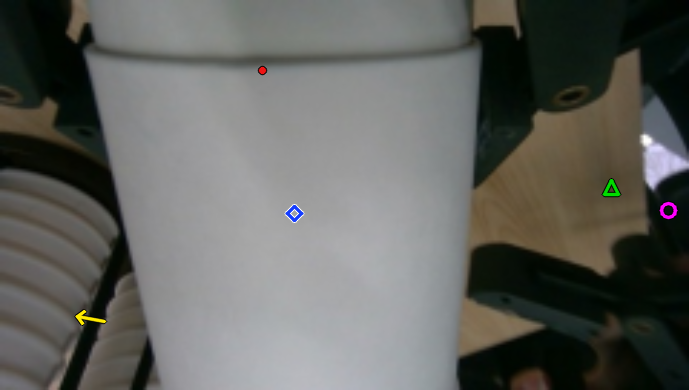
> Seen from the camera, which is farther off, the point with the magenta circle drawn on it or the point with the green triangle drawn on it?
point with the magenta circle drawn on it
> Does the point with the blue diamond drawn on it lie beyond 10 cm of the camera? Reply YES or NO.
NO
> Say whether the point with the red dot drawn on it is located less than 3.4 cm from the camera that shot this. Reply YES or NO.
NO
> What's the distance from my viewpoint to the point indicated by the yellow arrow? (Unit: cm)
16.3
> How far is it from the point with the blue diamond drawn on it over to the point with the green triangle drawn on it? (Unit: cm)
27.5
